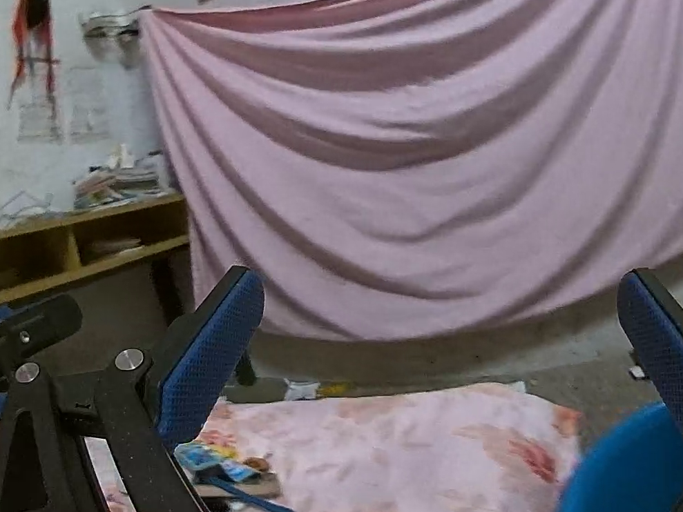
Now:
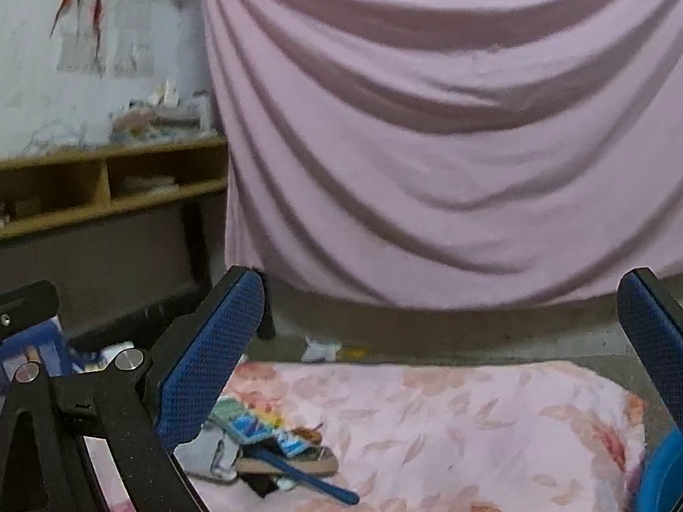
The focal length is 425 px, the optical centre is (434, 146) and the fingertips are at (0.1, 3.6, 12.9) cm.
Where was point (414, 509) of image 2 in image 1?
out of view
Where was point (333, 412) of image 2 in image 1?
[279, 443]
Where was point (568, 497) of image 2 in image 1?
[471, 509]
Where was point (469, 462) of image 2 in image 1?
[391, 480]
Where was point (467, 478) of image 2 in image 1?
[388, 494]
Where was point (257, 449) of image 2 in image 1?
[209, 476]
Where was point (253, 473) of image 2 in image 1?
[208, 497]
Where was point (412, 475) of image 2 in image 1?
[343, 493]
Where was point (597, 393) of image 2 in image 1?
[520, 410]
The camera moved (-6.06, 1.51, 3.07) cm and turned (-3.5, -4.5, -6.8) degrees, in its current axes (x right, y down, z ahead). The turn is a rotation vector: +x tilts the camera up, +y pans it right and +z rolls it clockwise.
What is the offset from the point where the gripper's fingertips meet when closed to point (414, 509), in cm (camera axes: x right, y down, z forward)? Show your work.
Match in image 1: out of view, so can't triangulate
Depth ≈ 17.6 cm
Right of the camera ≈ -1.2 cm
Down from the camera ≈ 20.7 cm
Offset = (right, down, depth) - fingertips = (-1.2, 20.7, 17.6) - (0.1, 3.6, 12.9) = (-1.3, 17.1, 4.7) cm
Would the fingertips close on that exact spot? no
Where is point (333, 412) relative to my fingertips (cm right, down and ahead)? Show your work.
Match in image 1: (279, 443)
Lens distortion: too large to triangulate
Depth ≈ 27.7 cm
Right of the camera ≈ -7.9 cm
Down from the camera ≈ 20.8 cm
Offset = (right, down, depth) - fingertips = (-7.9, 20.8, 27.7) - (0.1, 3.6, 12.9) = (-8.0, 17.2, 14.8) cm
Would the fingertips close on that exact spot? no
